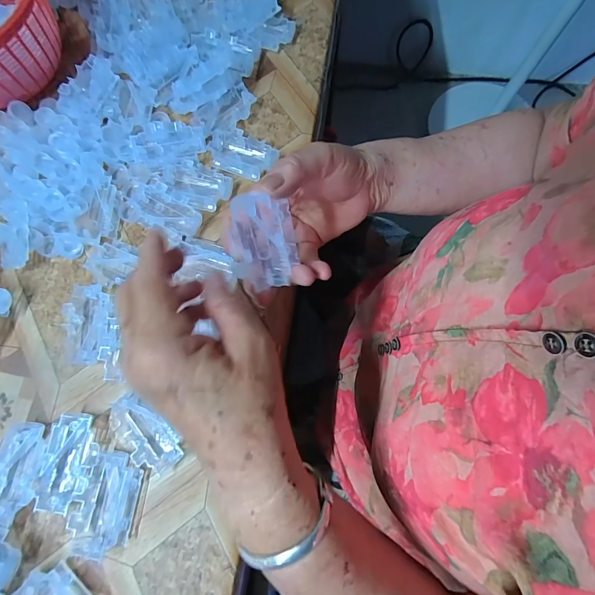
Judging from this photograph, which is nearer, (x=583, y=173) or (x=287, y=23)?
(x=583, y=173)

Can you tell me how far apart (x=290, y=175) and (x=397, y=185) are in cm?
12.4

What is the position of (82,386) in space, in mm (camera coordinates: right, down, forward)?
(-184, 76, 284)

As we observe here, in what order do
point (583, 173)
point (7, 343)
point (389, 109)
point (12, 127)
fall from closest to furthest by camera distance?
point (583, 173) < point (7, 343) < point (12, 127) < point (389, 109)

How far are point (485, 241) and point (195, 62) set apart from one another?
337 millimetres

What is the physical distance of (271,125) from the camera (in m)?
0.35

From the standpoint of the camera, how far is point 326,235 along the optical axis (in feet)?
0.95

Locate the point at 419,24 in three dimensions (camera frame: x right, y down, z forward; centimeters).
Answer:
(43.2, -97.0, 116.5)

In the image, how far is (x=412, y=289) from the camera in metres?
0.29

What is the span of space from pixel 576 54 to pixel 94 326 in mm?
1616

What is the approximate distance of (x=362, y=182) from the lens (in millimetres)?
254

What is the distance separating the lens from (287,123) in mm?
346

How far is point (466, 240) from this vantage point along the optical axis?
0.831 feet

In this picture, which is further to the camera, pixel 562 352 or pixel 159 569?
pixel 159 569

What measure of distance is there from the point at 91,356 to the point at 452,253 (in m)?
0.31

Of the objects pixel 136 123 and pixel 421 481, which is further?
pixel 136 123

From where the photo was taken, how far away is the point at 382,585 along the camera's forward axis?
0.19 m

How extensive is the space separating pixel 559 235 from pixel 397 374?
13.9cm

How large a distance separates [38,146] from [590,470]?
48.4cm

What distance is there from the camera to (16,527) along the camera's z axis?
0.848 feet

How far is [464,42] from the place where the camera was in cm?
122.7

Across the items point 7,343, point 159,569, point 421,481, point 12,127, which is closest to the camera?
point 421,481

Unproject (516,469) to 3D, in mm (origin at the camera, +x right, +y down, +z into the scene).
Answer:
(110, 86, 173)
